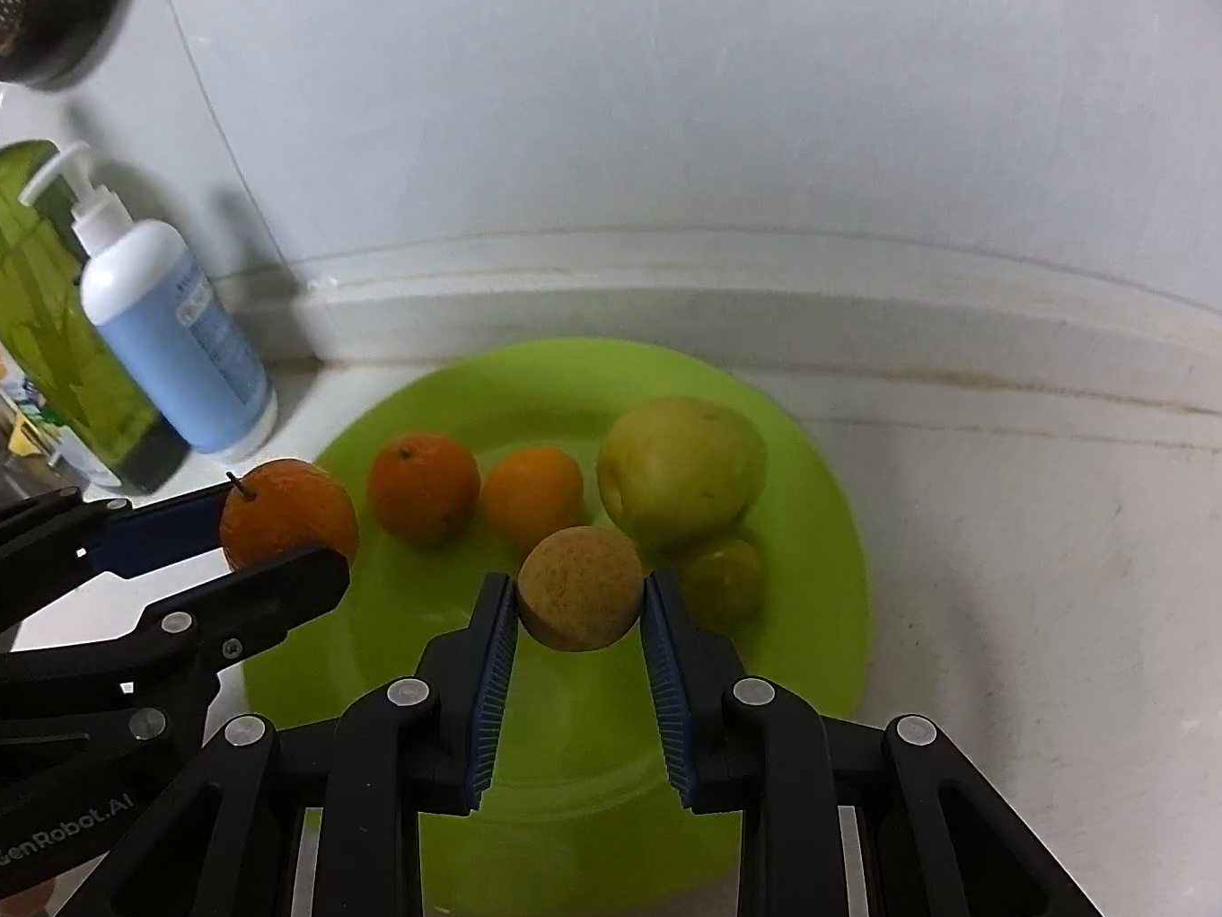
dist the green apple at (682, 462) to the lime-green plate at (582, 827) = 11 cm
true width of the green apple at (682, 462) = 6 cm
